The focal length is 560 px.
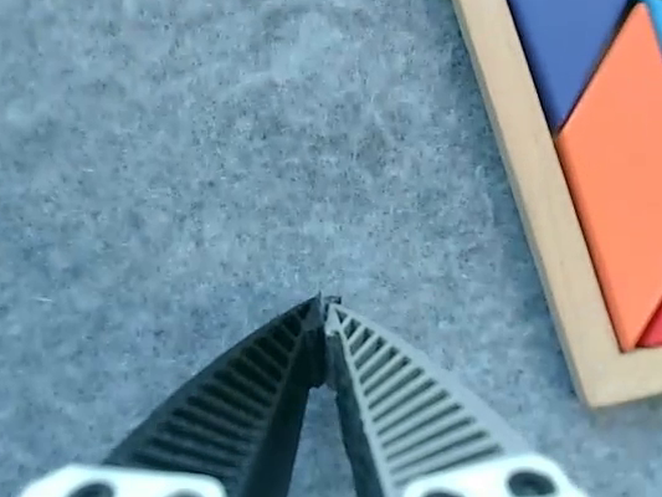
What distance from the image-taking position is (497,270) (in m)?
0.128

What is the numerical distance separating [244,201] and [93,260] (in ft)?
0.134

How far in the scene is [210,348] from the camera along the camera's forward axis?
13.7 centimetres

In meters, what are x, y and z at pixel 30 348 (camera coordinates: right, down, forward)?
(-0.075, 0.025, 0.144)

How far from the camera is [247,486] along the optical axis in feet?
0.267

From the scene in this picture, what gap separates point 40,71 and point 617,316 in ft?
0.498

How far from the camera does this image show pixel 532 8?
0.124 m

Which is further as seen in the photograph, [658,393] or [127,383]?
[127,383]

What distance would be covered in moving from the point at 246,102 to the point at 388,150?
37 mm

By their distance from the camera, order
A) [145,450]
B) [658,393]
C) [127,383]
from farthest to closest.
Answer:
[127,383], [658,393], [145,450]

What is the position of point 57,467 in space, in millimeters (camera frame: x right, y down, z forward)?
(-67, 53, 141)

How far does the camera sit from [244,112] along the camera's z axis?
0.139 meters

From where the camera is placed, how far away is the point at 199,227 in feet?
0.456

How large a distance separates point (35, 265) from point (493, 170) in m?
0.116

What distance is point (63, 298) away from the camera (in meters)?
0.143

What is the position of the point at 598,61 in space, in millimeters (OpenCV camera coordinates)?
(59, -41, 121)

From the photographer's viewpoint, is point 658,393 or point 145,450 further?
point 658,393

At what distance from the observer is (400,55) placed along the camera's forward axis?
134mm

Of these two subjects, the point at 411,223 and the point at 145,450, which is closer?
the point at 145,450

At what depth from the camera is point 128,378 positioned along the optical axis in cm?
14.0

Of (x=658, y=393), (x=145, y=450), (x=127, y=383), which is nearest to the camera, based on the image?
(x=145, y=450)

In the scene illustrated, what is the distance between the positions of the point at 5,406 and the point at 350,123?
11.1cm

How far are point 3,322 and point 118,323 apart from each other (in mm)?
31
